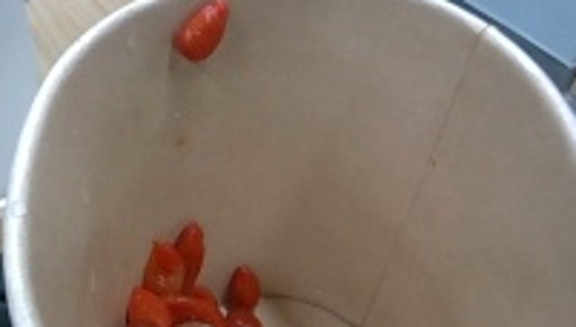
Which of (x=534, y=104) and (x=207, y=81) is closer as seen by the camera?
(x=534, y=104)

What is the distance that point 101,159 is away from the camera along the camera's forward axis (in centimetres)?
9.0

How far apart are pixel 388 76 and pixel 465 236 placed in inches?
1.15

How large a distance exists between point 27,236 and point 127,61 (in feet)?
0.107

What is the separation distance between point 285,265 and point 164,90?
0.072m

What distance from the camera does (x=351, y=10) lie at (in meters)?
0.100

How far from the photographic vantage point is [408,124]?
0.111 meters

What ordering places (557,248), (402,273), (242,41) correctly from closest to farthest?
1. (557,248)
2. (242,41)
3. (402,273)

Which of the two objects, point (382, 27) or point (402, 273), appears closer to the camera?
point (382, 27)

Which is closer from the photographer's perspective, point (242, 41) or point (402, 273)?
point (242, 41)

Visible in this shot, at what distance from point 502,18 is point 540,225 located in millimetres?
1665

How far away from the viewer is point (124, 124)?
9.4cm

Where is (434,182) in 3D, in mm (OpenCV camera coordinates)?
(25, 3, 111)

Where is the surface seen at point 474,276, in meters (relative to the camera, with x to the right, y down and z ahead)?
(0.029, 0.018, 0.102)

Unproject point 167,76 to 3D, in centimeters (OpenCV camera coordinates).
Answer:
(-1.9, -1.4, 9.9)

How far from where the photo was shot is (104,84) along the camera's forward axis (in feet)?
0.282

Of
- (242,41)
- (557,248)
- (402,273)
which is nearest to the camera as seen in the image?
(557,248)

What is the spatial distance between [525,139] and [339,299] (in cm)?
8.0

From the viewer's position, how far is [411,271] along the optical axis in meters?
0.128

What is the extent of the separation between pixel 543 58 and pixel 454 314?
1.604 m

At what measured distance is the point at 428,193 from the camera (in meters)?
0.114

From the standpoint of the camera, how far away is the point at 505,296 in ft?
0.304

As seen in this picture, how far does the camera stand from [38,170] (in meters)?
0.072
